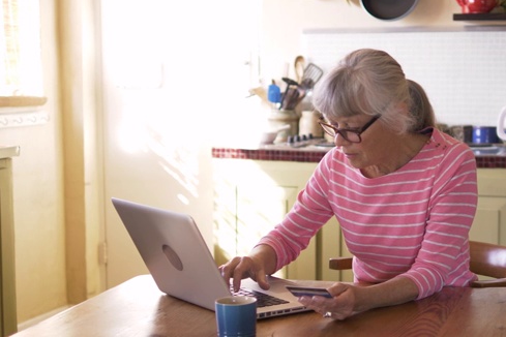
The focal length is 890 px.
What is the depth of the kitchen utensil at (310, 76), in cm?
422.7
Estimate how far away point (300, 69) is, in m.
4.230
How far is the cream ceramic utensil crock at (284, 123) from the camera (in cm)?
413.7
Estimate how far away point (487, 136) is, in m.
3.998
